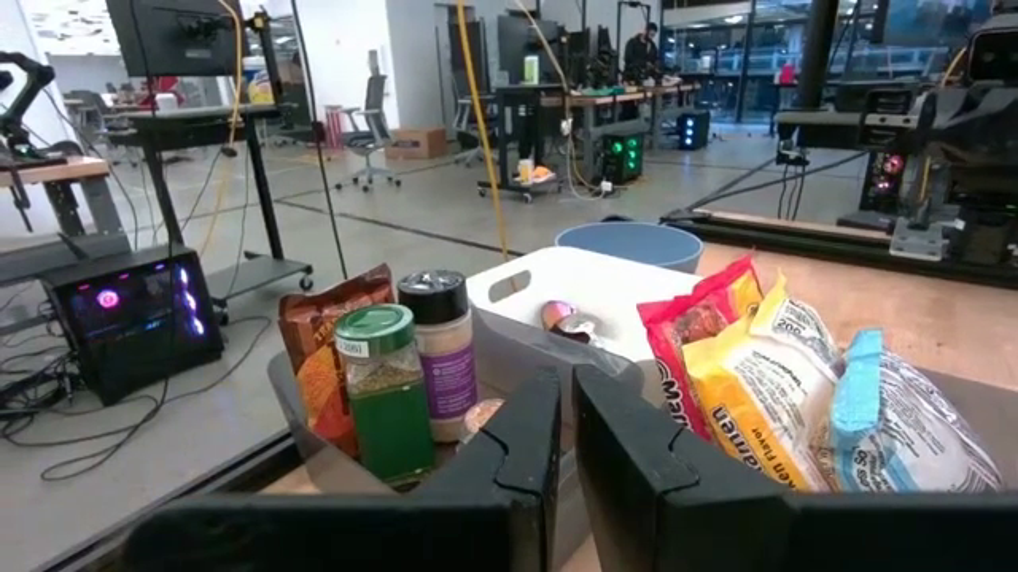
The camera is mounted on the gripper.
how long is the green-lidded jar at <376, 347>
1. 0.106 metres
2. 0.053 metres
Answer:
1
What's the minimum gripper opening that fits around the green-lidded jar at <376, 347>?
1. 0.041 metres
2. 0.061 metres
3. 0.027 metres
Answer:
1
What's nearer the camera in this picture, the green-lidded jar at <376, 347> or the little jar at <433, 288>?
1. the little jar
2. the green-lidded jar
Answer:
2
